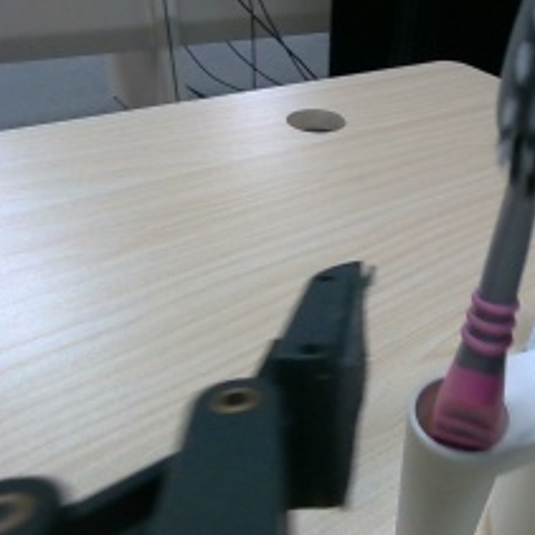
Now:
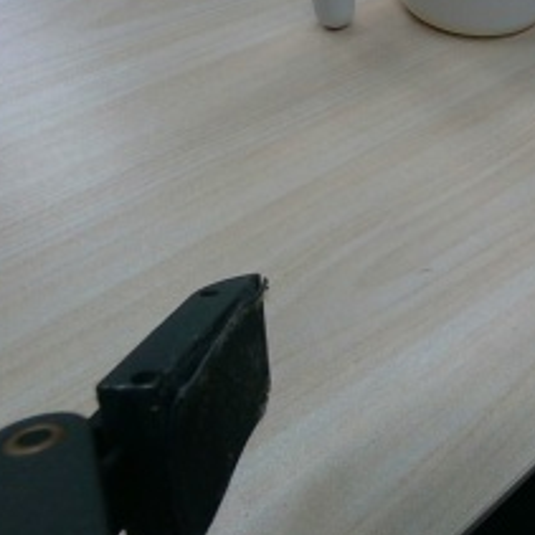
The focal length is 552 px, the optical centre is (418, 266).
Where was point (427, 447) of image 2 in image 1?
out of view
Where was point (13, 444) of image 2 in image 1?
on the gripper
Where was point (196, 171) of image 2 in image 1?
out of view
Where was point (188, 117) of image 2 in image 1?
out of view
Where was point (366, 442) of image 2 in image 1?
out of view
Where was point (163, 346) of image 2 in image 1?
on the gripper
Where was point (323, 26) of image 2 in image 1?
out of view
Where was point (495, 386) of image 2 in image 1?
out of view
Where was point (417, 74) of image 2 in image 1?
out of view
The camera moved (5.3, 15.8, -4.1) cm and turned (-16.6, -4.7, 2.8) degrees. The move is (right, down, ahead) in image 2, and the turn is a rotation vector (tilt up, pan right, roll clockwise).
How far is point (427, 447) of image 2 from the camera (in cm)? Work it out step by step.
Same point in image 1: out of view, so can't triangulate
Estimated depth ≈ 13.0 cm
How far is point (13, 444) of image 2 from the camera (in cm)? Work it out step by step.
Same point in image 1: it moves with the camera, so can't triangulate
Estimated depth ≈ 5.9 cm
